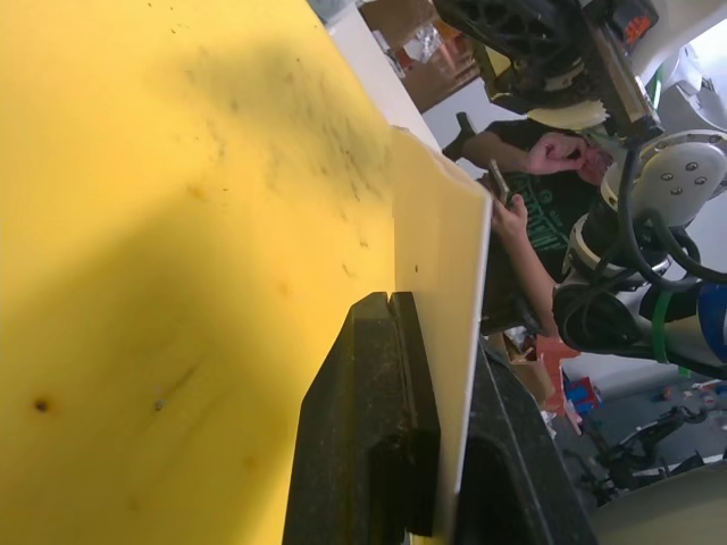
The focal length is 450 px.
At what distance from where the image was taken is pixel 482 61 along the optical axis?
18.6cm

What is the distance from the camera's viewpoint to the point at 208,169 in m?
0.165

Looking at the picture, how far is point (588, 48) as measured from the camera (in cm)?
16.1

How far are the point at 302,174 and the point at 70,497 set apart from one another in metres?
0.167

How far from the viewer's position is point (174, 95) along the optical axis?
167 millimetres

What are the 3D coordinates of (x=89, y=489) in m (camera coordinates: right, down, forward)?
(-0.057, 0.044, 0.091)

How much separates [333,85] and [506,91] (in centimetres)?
16.3

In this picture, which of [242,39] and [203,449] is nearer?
[203,449]

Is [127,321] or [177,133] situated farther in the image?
[177,133]

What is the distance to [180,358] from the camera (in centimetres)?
12.2

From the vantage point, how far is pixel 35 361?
9.3 centimetres

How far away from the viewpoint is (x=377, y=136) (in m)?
0.350

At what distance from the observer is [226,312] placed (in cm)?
14.3

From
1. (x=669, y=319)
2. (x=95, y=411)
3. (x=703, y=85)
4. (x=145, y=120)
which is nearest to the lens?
(x=95, y=411)

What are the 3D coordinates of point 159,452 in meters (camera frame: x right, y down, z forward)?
(-0.049, 0.043, 0.106)

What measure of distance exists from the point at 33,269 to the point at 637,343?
0.331 metres
